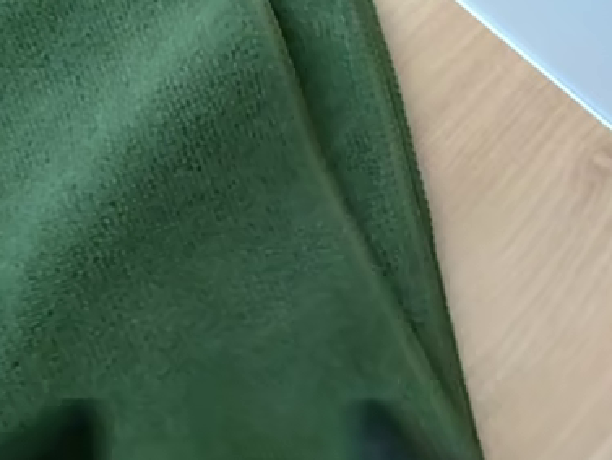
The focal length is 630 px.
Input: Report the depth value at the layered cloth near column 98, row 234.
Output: The camera is 17.6 centimetres from the layered cloth near column 98, row 234.
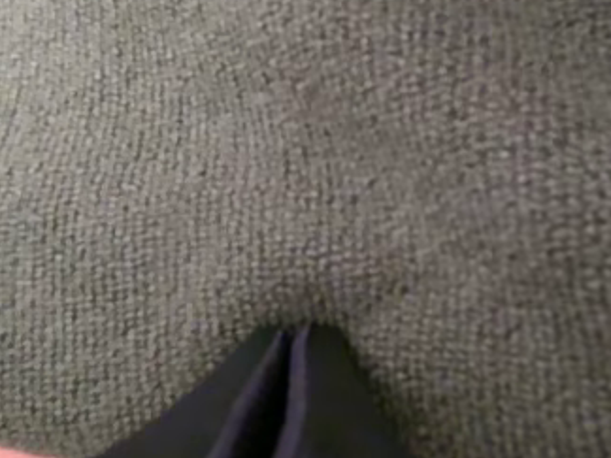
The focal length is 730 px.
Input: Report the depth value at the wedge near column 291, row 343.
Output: The camera is 11.0 centimetres from the wedge near column 291, row 343.
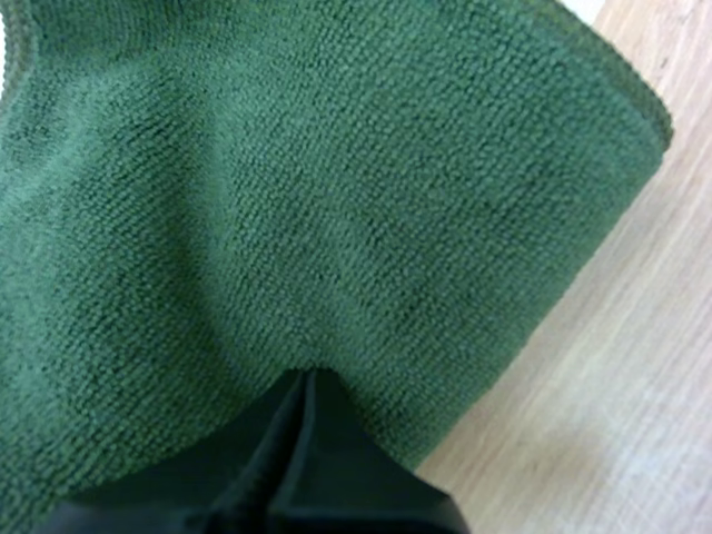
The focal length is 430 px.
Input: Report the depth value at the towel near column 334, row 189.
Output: The camera is 10.4 centimetres from the towel near column 334, row 189.
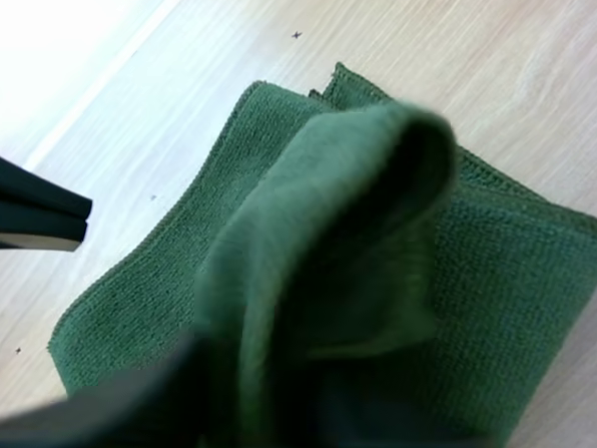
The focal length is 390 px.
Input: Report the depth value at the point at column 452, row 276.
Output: The camera is 13.0 centimetres from the point at column 452, row 276.
